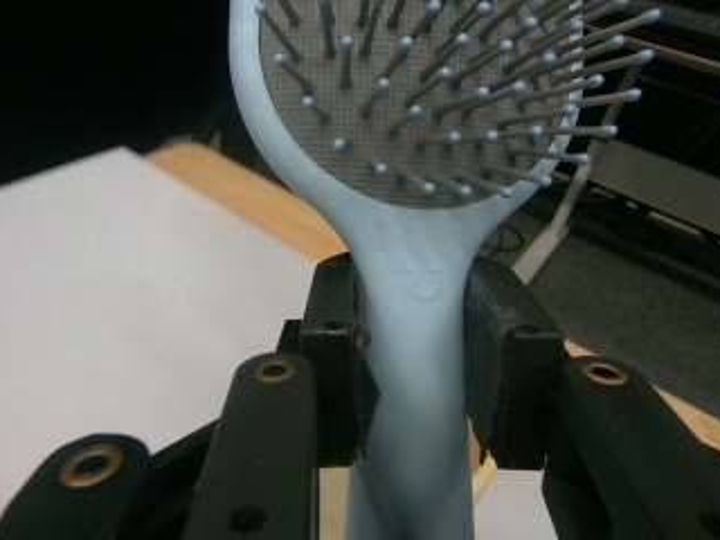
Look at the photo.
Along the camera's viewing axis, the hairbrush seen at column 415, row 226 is 3 in out.
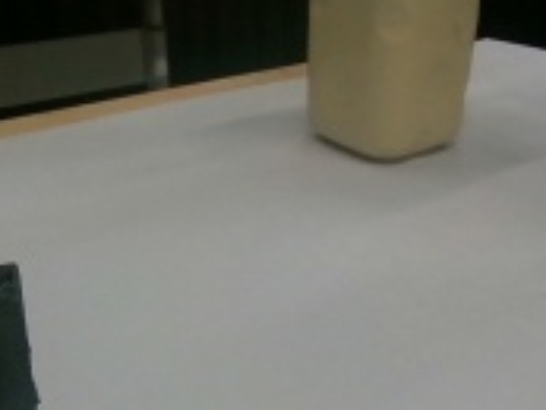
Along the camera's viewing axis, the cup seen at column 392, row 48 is 16 in out.
